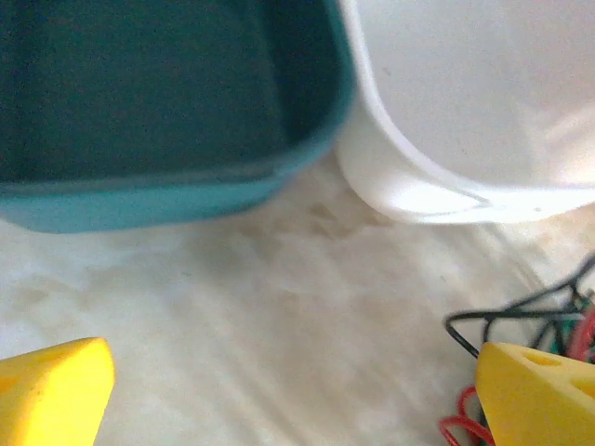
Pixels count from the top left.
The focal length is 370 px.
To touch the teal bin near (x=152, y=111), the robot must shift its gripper 7.2 cm left, 4.3 cm up and 12.2 cm forward.
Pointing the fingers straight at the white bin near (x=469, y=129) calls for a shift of 10.7 cm right and 2.8 cm up.
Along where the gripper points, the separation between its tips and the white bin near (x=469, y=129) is 15.6 cm.
